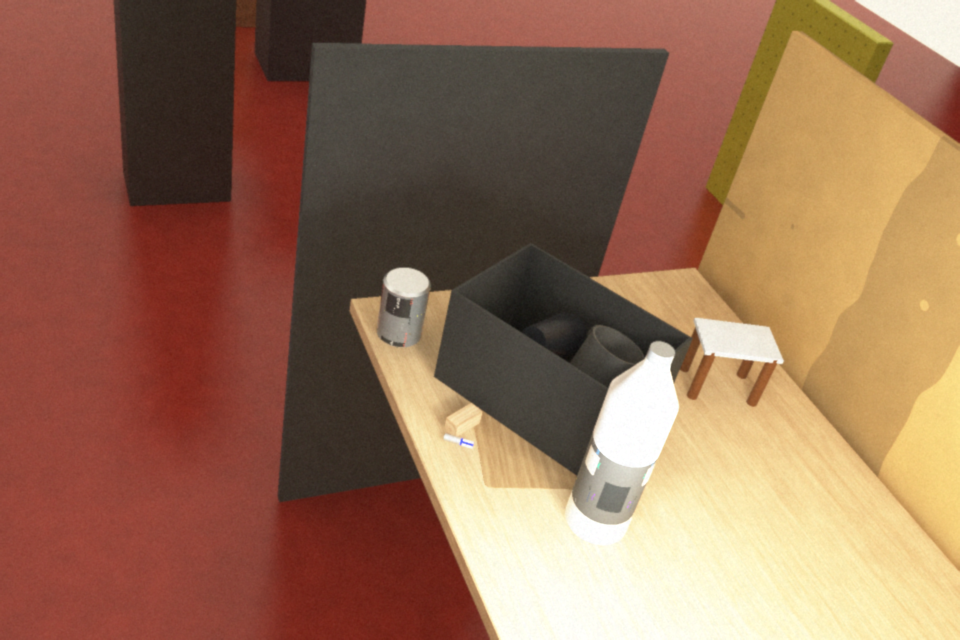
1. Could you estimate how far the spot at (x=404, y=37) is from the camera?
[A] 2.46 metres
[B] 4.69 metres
[B]
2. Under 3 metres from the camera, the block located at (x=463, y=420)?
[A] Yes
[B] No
[A]
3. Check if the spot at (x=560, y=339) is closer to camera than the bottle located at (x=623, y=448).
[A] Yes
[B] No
[B]
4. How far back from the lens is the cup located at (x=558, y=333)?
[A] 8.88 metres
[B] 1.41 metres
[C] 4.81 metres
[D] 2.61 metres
[B]
